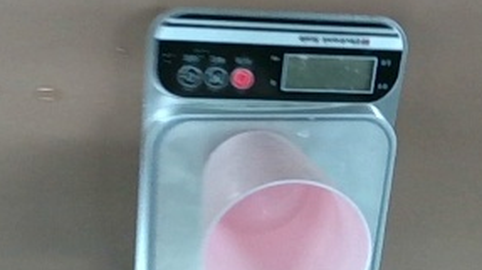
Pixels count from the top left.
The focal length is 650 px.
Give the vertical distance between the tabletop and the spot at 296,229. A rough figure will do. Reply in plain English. It's 4cm up.
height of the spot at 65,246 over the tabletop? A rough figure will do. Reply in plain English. It's 0cm up.
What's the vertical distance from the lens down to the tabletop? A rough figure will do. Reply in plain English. It's 35cm up.
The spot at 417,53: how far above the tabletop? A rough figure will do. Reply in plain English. It's 0cm up.
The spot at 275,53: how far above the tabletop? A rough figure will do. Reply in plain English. Its height is 3cm.
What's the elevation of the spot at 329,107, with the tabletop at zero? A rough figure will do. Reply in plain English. It's 3cm up.
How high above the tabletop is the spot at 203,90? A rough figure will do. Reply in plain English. It's 3cm up.
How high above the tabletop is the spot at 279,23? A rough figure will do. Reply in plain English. It's 2cm up.
